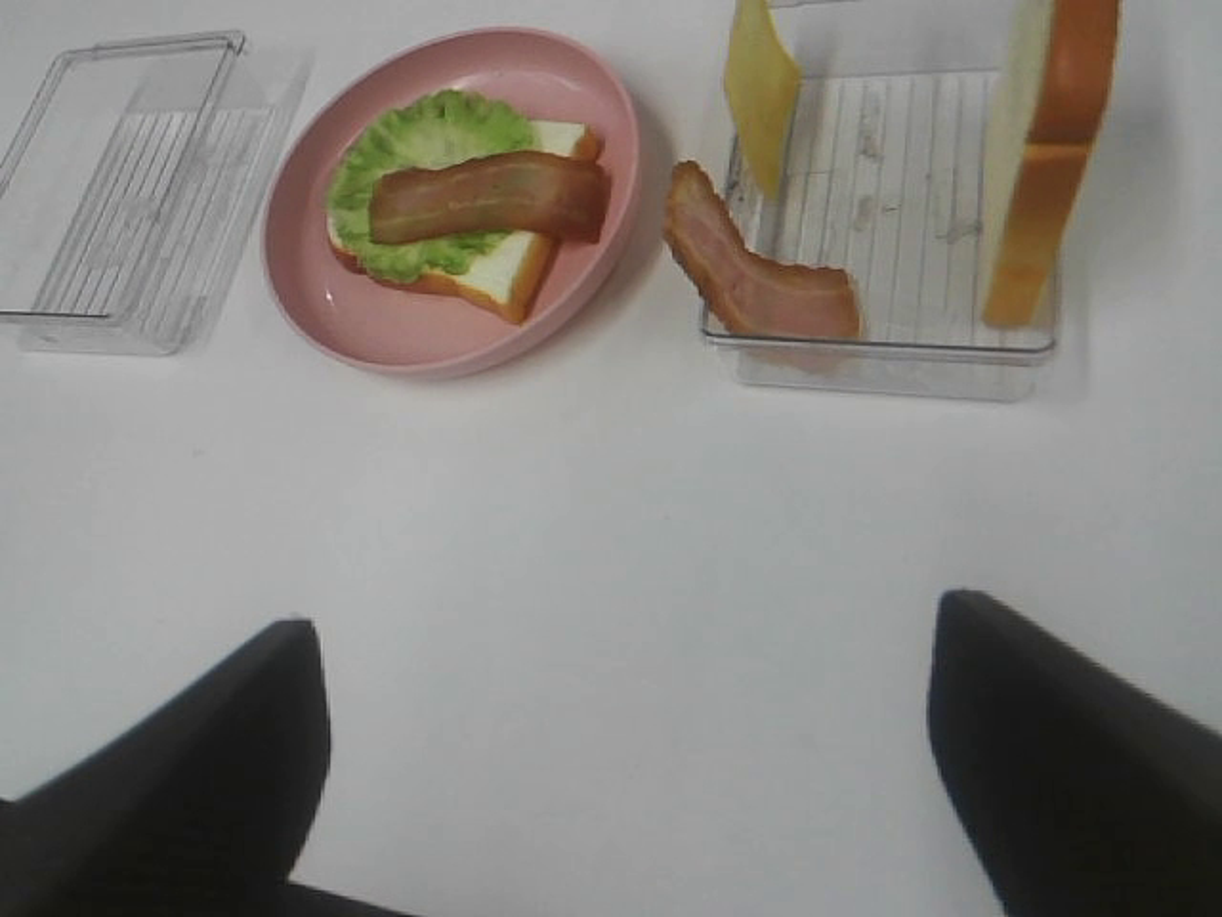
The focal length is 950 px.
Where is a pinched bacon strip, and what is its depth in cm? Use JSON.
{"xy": [527, 190], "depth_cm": 45.7}
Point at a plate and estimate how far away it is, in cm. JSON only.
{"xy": [363, 323], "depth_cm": 48.6}
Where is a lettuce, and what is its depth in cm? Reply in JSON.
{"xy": [455, 125], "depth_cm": 49.8}
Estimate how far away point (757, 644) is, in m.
0.373
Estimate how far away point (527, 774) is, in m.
0.377
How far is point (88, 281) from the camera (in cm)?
56.5
